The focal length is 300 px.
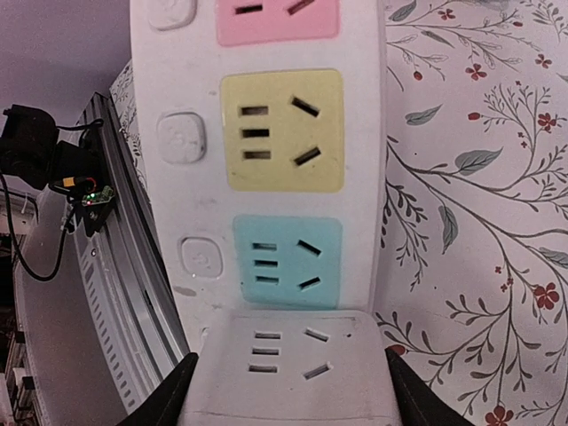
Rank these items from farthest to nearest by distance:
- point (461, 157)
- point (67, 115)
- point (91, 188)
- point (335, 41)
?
point (67, 115), point (91, 188), point (461, 157), point (335, 41)

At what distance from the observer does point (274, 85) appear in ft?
0.244

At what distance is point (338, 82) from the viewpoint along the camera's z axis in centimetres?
7.2

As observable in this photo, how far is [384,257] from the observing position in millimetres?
168

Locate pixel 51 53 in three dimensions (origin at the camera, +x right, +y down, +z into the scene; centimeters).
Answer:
(-41.0, -27.6, 36.8)

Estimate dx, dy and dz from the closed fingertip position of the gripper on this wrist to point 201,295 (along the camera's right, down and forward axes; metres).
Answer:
(-0.033, -0.021, 0.015)

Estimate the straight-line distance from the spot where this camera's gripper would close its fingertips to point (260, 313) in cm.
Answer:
2.1

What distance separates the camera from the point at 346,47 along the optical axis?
0.068 metres

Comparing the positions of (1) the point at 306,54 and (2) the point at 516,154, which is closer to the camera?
(1) the point at 306,54

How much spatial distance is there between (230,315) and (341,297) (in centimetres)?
3.7

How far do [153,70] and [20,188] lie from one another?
688 mm

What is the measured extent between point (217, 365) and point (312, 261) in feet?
0.140

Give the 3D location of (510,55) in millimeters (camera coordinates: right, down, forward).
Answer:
(155, -108, 149)

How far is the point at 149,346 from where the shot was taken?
24.5cm

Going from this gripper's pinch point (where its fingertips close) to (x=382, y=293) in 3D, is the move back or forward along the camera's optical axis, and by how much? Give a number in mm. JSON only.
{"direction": "forward", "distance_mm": 70}

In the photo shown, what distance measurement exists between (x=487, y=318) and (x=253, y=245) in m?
0.132

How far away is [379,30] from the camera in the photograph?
0.214 feet

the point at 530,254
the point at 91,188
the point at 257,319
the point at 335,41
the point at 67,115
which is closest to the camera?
the point at 335,41

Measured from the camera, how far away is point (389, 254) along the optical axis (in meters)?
0.167

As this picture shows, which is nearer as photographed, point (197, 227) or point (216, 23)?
point (216, 23)

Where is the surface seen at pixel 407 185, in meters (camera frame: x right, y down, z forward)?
(0.073, -0.016, 0.171)

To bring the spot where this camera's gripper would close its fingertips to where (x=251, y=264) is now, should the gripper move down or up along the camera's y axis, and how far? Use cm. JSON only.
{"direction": "up", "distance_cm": 3.5}

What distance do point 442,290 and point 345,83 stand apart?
0.128 meters

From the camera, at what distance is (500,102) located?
0.149m

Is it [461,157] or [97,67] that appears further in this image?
[97,67]

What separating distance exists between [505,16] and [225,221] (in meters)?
0.247

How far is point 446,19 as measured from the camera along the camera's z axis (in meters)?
0.178
